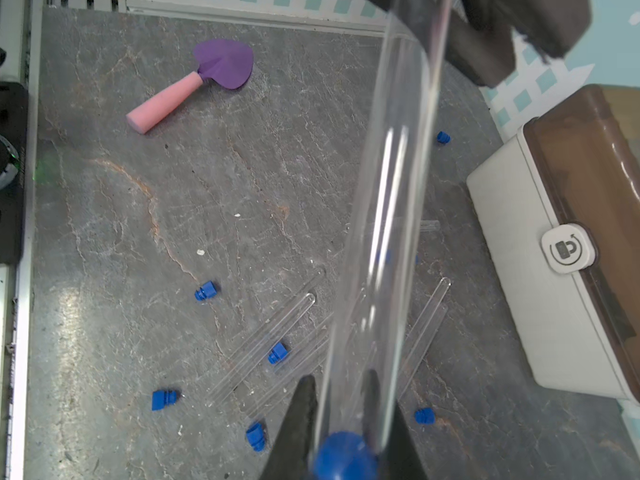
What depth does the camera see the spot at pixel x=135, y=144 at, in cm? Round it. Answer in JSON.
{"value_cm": 40}

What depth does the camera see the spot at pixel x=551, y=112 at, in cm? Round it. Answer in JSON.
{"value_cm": 37}

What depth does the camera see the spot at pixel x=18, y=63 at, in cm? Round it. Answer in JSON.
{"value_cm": 39}

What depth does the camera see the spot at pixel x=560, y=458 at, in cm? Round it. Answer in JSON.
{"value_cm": 42}

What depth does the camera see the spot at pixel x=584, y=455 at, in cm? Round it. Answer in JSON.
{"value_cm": 43}

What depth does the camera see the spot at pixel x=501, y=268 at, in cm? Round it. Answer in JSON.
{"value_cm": 47}

